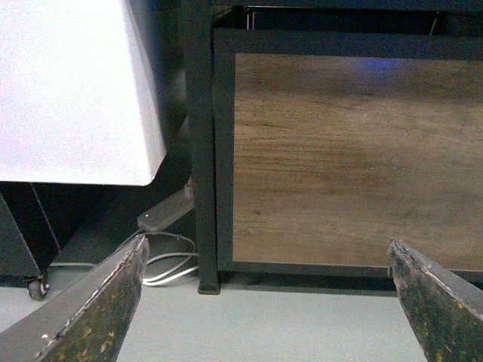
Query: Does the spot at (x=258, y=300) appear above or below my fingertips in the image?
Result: Below
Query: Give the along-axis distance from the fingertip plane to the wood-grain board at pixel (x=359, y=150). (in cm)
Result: About 34.1 centimetres
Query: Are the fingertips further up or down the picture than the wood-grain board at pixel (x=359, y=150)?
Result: Down
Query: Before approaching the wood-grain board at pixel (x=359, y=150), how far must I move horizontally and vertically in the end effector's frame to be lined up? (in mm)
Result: Right by 172 millimetres, down by 114 millimetres
